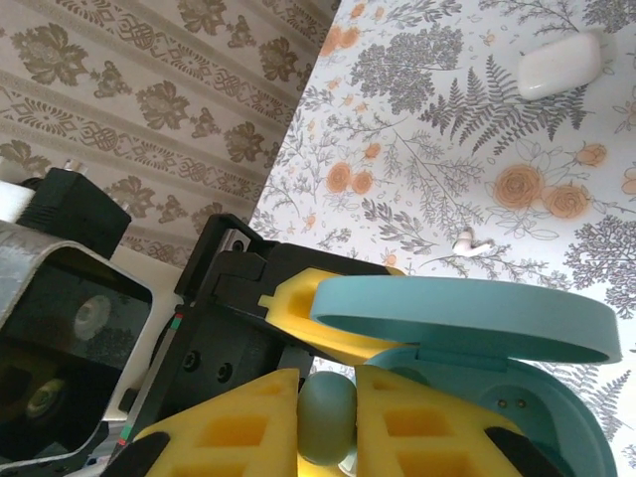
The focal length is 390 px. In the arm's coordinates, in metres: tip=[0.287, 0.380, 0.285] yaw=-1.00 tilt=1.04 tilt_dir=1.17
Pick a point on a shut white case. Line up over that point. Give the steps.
Shut white case: pixel (559, 65)
Going straight down, the gripper lands at: (583, 375)
Gap right in the picture ≈ 0.040 m (measured in the arm's xy plane; from this camera angle, the point appears left of the landing spot)
Gap up in the picture ≈ 0.237 m
Picture right, in the arm's axes = (cos(yaw), sin(yaw)) = (cos(-1.00), sin(-1.00)) = (0.540, -0.841)
Picture up, in the arm's axes = (-sin(yaw), cos(yaw)) = (0.841, 0.540)
Move = gap right * picture right + gap up * picture up = 0.040 * (0.540, -0.841) + 0.237 * (0.841, 0.540) = (0.221, 0.094) m
Goal = tip + move = (0.287, 0.380) + (0.221, 0.094) = (0.508, 0.474) m
Length of the move = sqrt(0.221^2 + 0.094^2) = 0.240 m
Lined up already (within 0.02 m)? 0.240 >= 0.02, so no
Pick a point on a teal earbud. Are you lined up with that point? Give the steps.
Teal earbud: pixel (326, 415)
Going straight down, the gripper lands at: (583, 375)
Gap right in the picture ≈ 0.010 m (measured in the arm's xy plane; from this camera angle, the point appears left of the landing spot)
Gap up in the picture ≈ -0.005 m
Picture right, in the arm's axes = (cos(yaw), sin(yaw)) = (cos(-1.00), sin(-1.00)) = (0.540, -0.841)
Picture up, in the arm's axes = (-sin(yaw), cos(yaw)) = (0.841, 0.540)
Move = gap right * picture right + gap up * picture up = 0.010 * (0.540, -0.841) + (-0.005) * (0.841, 0.540) = (0.001, -0.011) m
Goal = tip + move = (0.287, 0.380) + (0.001, -0.011) = (0.288, 0.369) m
Length of the move = sqrt(0.001^2 + (-0.011)^2) = 0.011 m
Lined up (within 0.02 m)? 0.011 < 0.02, so yes
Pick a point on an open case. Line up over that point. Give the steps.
Open case: pixel (527, 397)
Going straight down, the gripper lands at: (583, 375)
Gap right in the picture ≈ 0.036 m (measured in the arm's xy plane; from this camera angle, the point appears left of the landing spot)
Gap up in the picture ≈ -0.003 m
Picture right, in the arm's axes = (cos(yaw), sin(yaw)) = (cos(-1.00), sin(-1.00)) = (0.540, -0.841)
Picture up, in the arm's axes = (-sin(yaw), cos(yaw)) = (0.841, 0.540)
Move = gap right * picture right + gap up * picture up = 0.036 * (0.540, -0.841) + (-0.003) * (0.841, 0.540) = (0.017, -0.032) m
Goal = tip + move = (0.287, 0.380) + (0.017, -0.032) = (0.304, 0.348) m
Length of the move = sqrt(0.017^2 + (-0.032)^2) = 0.036 m
Lined up already (within 0.02 m)? 0.036 >= 0.02, so no
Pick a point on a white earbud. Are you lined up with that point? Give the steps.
White earbud: pixel (468, 242)
Going straight down, the gripper lands at: (583, 375)
Gap right in the picture ≈ -0.064 m
Gap up in the picture ≈ 0.116 m
Picture right, in the arm's axes = (cos(yaw), sin(yaw)) = (cos(-1.00), sin(-1.00)) = (0.540, -0.841)
Picture up, in the arm's axes = (-sin(yaw), cos(yaw)) = (0.841, 0.540)
Move = gap right * picture right + gap up * picture up = -0.064 * (0.540, -0.841) + 0.116 * (0.841, 0.540) = (0.063, 0.116) m
Goal = tip + move = (0.287, 0.380) + (0.063, 0.116) = (0.350, 0.496) m
Length of the move = sqrt(0.063^2 + 0.116^2) = 0.132 m
Lined up (within 0.02 m)? 0.132 >= 0.02, so no
